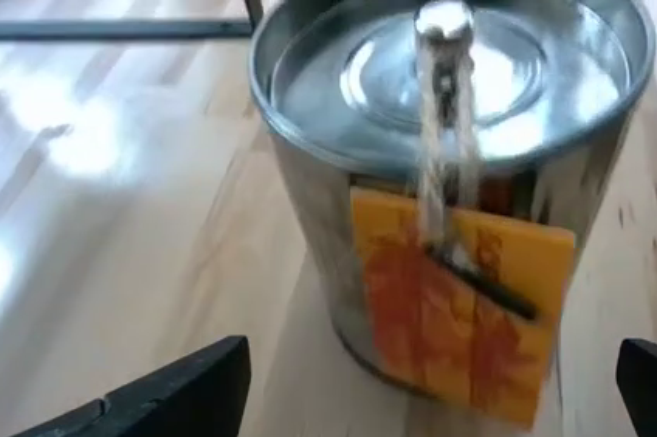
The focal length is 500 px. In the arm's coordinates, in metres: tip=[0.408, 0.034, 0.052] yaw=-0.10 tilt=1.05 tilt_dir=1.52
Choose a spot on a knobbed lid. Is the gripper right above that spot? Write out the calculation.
Knobbed lid: pixel (558, 75)
Going straight down, the gripper lands at: (437, 370)
Error right in the picture: about 0.024 m
Error up in the picture: about 0.029 m
Picture right, in the arm's axes = (cos(yaw), sin(yaw)) = (cos(-0.10), sin(-0.10)) = (0.995, -0.100)
Picture up, in the arm's axes = (-sin(yaw), cos(yaw)) = (0.100, 0.995)
Move = error right * picture right + error up * picture up = 0.024 * (0.995, -0.100) + 0.029 * (0.100, 0.995) = (0.027, 0.026) m
Target = tip + move = (0.408, 0.034) + (0.027, 0.026) = (0.435, 0.060) m
Distance to move = sqrt(0.027^2 + 0.026^2) = 0.037 m
Lined up (within 0.02 m)? 0.037 >= 0.02, so no
